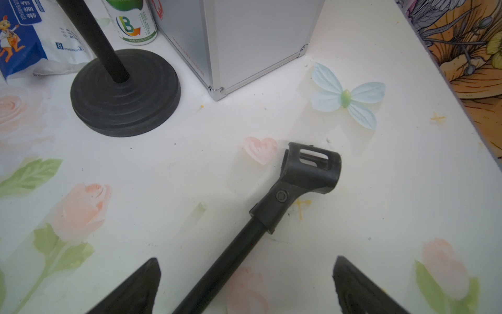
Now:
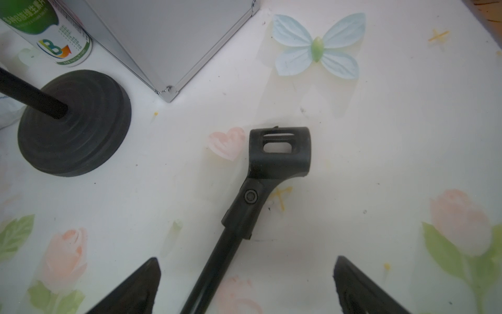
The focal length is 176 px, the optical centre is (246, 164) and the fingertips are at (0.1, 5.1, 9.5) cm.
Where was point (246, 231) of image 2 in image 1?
[271, 225]
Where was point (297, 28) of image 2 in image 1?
[332, 78]
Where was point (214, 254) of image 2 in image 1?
[237, 239]
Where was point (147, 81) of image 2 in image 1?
[205, 78]
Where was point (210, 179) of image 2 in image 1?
[240, 174]
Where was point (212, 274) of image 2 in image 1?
[232, 258]
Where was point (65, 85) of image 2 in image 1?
[130, 57]
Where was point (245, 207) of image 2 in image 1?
[275, 204]
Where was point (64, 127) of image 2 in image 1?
[121, 91]
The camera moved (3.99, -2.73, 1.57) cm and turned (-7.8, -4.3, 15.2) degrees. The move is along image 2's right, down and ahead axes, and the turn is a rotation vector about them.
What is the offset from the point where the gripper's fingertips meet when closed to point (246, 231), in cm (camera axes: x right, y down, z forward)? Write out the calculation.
Match in image 1: (271, 225)
Lens distortion: small
With the camera's turn undone = (271, 225) rotated by (7.8, 4.3, -15.2) degrees = (295, 190)
Parallax in x = 295 − 246 = 49 px
Pixels from centre = 295 − 246 = 49 px
Depth = (focal length × move right − pixels from centre × move ahead) ÷ parallax = (176 × 3.99 − 49 × 1.57) ÷ 49 = (702.24 − 76.93) ÷ 49 = 625.31 ÷ 49 = 12.8 cm
Right of the camera ≈ 0.0 cm
Down from the camera ≈ 4.6 cm
From the fingertips = (right, down, depth) − fingertips = (0.0, 4.6, 12.8) − (0.1, 5.1, 9.5) = (-0.1, -0.5, 3.3) cm
If I closed now, would that point be between the fingertips? no
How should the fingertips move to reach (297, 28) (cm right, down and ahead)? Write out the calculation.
Match in image 1: (332, 78)
Lens distortion: small
With the camera's turn undone = (332, 78) rotated by (7.8, 4.3, -15.2) degrees = (325, 17)
Parallax in x = 325 − 297 = 28 px
Pixels from centre = 325 − 246 = 79 px
Depth = (focal length × move right − pixels from centre × move ahead) ÷ parallax = (176 × 3.99 − 79 × 1.57) ÷ 28 = (702.24 − 124.03) ÷ 28 = 578.21 ÷ 28 = 20.7 cm
Right of the camera ≈ 5.9 cm
Down from the camera ≈ -15.0 cm
From the fingertips = (right, down, depth) − fingertips = (5.9, -15.0, 20.7) − (0.1, 5.1, 9.5) = (5.8, -20.1, 11.2) cm
If I closed now, would that point be between the fingertips? no
